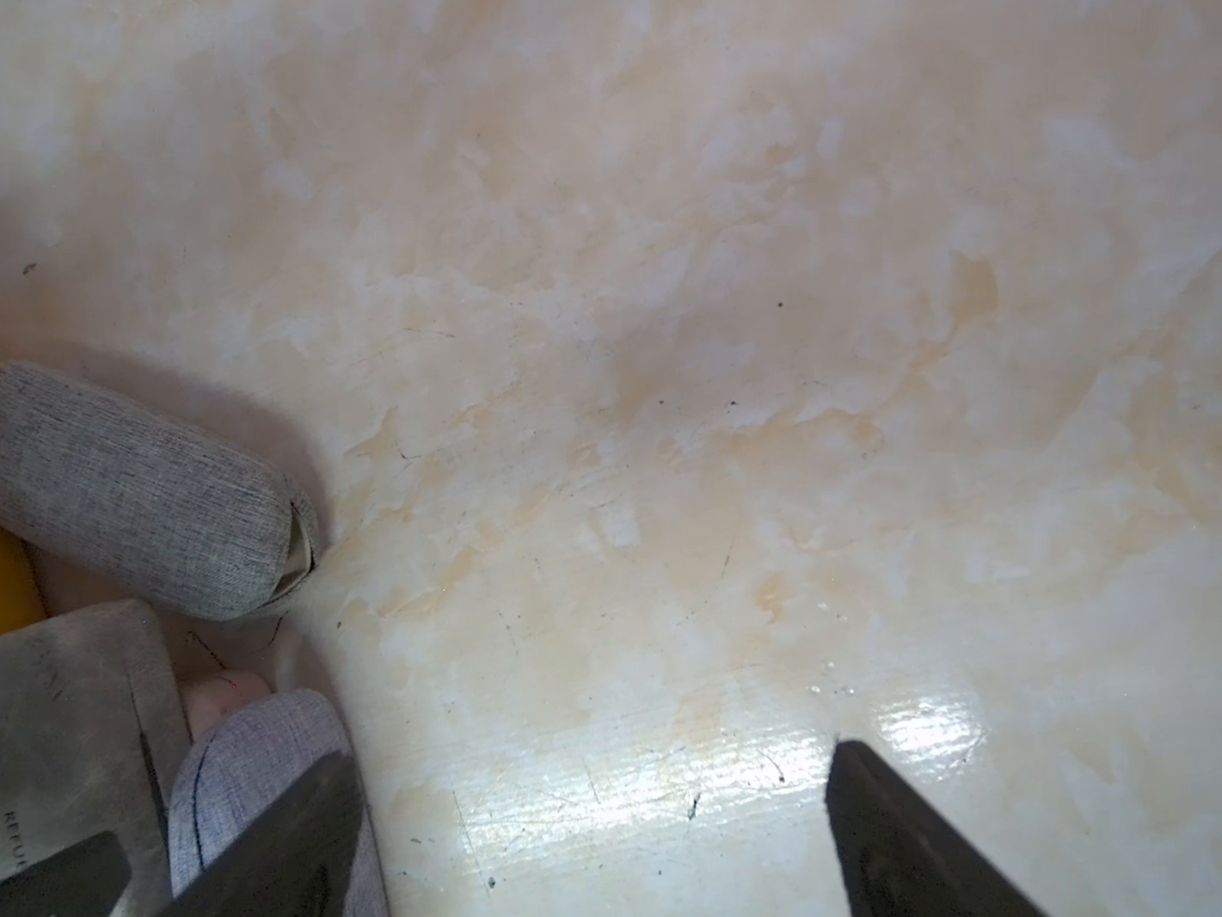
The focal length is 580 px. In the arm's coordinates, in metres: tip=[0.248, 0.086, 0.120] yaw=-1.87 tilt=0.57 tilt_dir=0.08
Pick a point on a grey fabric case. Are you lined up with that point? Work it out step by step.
Grey fabric case: pixel (56, 718)
Going straight down, the gripper lands at: (676, 635)
Offset right in the picture ≈ -0.191 m
Offset up in the picture ≈ -0.021 m
Picture right, in the arm's axes = (cos(yaw), sin(yaw)) = (cos(-1.87), sin(-1.87)) = (-0.295, -0.956)
Picture up, in the arm's axes = (-sin(yaw), cos(yaw)) = (0.956, -0.295)
Move = offset right × picture right + offset up × picture up = -0.191 × (-0.295, -0.956) + (-0.021) × (0.956, -0.295) = (0.036, 0.189) m
New position = tip + move = (0.248, 0.086) + (0.036, 0.189) = (0.284, 0.275) m
Distance to move = √(0.036² + 0.189²) = 0.192 m
Lined up (within 0.02 m)? 0.192 ≥ 0.02, so no
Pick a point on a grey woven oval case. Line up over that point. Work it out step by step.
Grey woven oval case: pixel (107, 482)
Going straight down, the gripper lands at: (676, 635)
Offset right in the picture ≈ -0.204 m
Offset up in the picture ≈ 0.049 m
Picture right, in the arm's axes = (cos(yaw), sin(yaw)) = (cos(-1.87), sin(-1.87)) = (-0.295, -0.956)
Picture up, in the arm's axes = (-sin(yaw), cos(yaw)) = (0.956, -0.295)
Move = offset right × picture right + offset up × picture up = -0.204 × (-0.295, -0.956) + 0.049 × (0.956, -0.295) = (0.107, 0.181) m
New position = tip + move = (0.248, 0.086) + (0.107, 0.181) = (0.355, 0.267) m
Distance to move = √(0.107² + 0.181²) = 0.210 m
Lined up before moving (within 0.02 m)? 0.210 ≥ 0.02, so no
